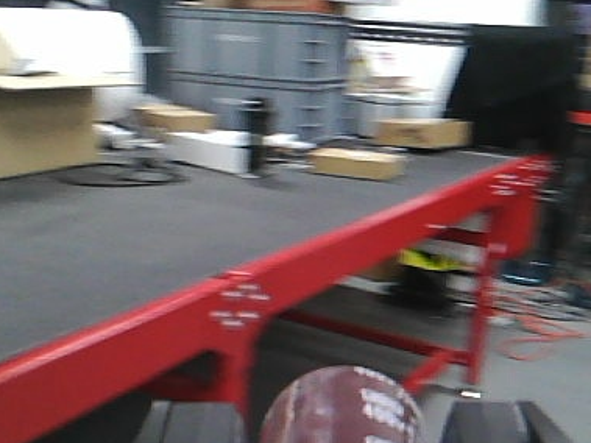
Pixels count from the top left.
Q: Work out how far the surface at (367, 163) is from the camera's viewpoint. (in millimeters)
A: 2255 millimeters or so.
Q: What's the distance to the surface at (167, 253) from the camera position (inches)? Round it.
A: The camera is 51 inches from the surface at (167, 253).
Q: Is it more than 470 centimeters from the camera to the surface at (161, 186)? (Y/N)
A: N
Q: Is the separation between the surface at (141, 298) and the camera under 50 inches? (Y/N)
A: Y
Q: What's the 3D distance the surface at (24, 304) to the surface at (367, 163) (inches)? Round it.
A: My estimate is 54 inches.
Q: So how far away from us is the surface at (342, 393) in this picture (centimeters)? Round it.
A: Around 12 centimeters.
